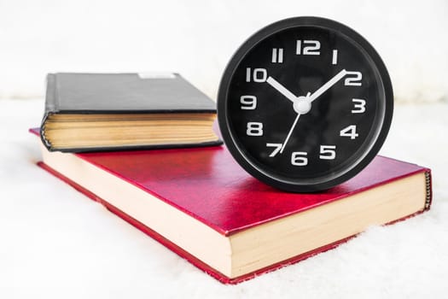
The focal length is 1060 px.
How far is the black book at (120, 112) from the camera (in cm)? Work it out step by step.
Endpoints: (44, 112), (215, 112)
Real size ≈ 11.9 cm
Size in pixels = 215 - 44 = 171 px
Distance from the camera = focal length × real size / size in pixels = 1060 × 11.9 / 171 = 73.8 cm
